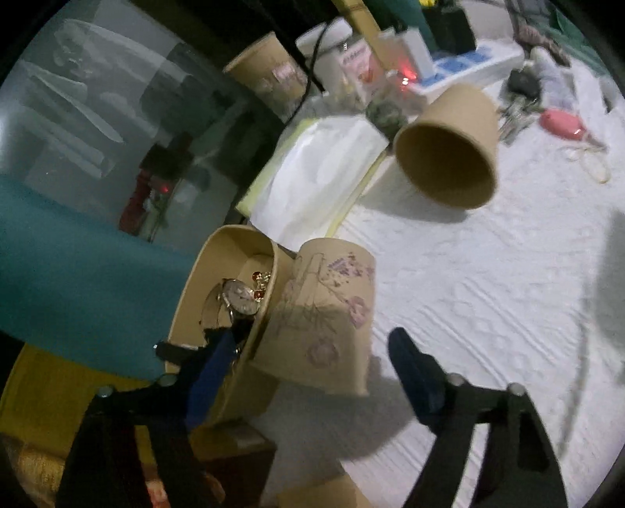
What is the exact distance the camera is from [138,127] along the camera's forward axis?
0.508m

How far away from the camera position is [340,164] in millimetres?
181

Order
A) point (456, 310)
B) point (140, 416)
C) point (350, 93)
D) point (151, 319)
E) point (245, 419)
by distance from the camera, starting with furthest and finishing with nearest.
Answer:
point (350, 93) > point (151, 319) > point (245, 419) > point (456, 310) > point (140, 416)

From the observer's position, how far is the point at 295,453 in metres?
0.141

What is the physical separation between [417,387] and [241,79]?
12.84 inches

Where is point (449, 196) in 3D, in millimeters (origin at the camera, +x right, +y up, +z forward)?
(95, 48, 137)

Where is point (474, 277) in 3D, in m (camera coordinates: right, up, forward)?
(0.101, -0.006, 0.122)

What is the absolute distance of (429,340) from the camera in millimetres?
126

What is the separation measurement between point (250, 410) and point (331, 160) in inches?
8.08

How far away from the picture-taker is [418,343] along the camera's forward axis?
130mm

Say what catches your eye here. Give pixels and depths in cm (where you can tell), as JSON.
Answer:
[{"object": "white tissue pack", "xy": [320, 172], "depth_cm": 18.6}, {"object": "plain brown cup", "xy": [449, 150]}, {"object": "watch", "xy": [240, 298]}, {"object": "cardboard box", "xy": [216, 278]}, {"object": "flower-printed cup", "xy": [326, 316]}, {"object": "table", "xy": [488, 292], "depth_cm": 11.3}]

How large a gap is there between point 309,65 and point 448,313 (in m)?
0.293

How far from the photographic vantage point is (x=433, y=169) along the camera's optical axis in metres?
0.144

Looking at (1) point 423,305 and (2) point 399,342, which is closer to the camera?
(2) point 399,342

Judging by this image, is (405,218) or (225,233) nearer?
(405,218)

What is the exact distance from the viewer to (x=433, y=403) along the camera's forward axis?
62 mm

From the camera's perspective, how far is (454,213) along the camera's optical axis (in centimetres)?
14.1

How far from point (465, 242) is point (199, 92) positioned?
35.74 inches
